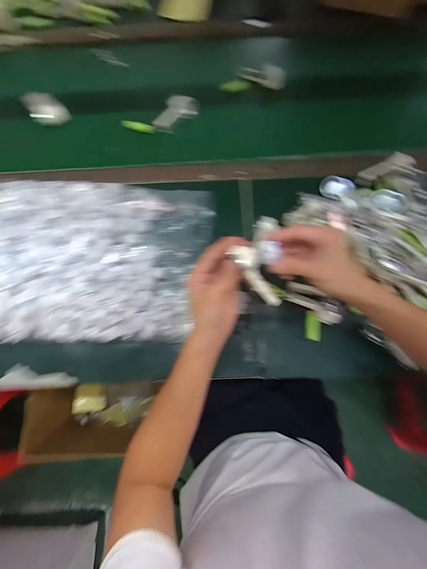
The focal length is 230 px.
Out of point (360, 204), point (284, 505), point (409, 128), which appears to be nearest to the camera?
point (284, 505)

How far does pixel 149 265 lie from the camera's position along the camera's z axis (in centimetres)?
43.1

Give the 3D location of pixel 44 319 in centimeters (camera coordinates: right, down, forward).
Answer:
(-28.1, 5.8, 38.5)

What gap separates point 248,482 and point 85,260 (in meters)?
0.438

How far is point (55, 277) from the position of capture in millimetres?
380

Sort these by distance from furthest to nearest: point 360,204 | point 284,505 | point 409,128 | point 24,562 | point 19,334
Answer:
point 409,128
point 24,562
point 360,204
point 19,334
point 284,505

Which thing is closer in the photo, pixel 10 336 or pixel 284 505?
pixel 284 505

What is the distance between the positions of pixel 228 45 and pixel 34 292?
731 mm

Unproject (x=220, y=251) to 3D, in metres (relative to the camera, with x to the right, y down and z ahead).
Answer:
(0.010, -0.044, 0.310)

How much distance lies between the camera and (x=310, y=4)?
2.107ft

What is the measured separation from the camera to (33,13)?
601mm

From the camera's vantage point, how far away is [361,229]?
1.375 ft

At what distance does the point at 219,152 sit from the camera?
2.279 ft

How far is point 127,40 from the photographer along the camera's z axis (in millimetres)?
611

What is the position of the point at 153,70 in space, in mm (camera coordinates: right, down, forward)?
(-158, -569, 618)

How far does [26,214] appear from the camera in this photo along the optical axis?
1.293 ft

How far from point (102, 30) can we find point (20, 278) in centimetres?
69.5

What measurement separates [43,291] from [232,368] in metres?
0.338

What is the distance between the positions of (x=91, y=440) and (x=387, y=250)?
114.8cm

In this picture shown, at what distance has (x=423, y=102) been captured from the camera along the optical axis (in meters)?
0.843

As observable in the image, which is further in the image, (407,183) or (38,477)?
(38,477)

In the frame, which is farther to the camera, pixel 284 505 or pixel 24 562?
pixel 24 562

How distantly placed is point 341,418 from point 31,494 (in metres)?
1.313
